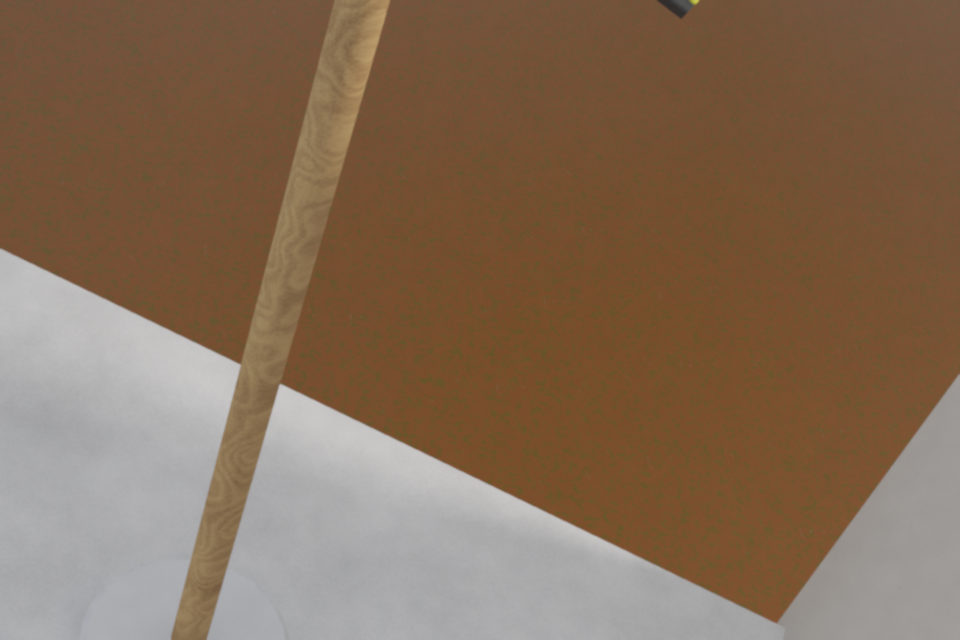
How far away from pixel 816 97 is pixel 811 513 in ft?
4.165

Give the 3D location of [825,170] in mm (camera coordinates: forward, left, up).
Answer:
(2591, -674, 291)

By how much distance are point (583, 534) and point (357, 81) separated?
273 millimetres

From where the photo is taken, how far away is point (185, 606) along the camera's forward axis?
400 millimetres

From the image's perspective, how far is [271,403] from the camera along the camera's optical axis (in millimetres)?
347

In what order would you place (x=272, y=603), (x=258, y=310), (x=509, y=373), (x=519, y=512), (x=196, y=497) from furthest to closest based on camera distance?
(x=509, y=373) > (x=519, y=512) > (x=196, y=497) > (x=272, y=603) > (x=258, y=310)

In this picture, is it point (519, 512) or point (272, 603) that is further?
point (519, 512)

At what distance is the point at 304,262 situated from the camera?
1.033ft

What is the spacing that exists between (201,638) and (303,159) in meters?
0.182

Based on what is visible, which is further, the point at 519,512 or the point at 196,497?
the point at 519,512

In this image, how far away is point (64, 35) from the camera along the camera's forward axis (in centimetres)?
215.0

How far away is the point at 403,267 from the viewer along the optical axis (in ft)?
6.441

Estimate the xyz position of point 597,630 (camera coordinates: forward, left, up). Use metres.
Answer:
(0.479, -0.042, -0.112)

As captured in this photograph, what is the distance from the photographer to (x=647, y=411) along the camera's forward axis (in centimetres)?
188.5

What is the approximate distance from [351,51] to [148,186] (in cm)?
171.4

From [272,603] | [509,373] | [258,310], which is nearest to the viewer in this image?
[258,310]

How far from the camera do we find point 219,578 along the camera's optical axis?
392 millimetres

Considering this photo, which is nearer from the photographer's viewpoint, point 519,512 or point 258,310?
point 258,310

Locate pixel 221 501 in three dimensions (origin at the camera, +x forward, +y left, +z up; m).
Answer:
(0.368, 0.072, -0.050)

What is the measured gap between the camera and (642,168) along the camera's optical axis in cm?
238.6

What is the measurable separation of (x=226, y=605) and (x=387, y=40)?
6.943 ft

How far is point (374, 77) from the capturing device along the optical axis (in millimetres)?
2343

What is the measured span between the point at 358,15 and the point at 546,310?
172.2cm
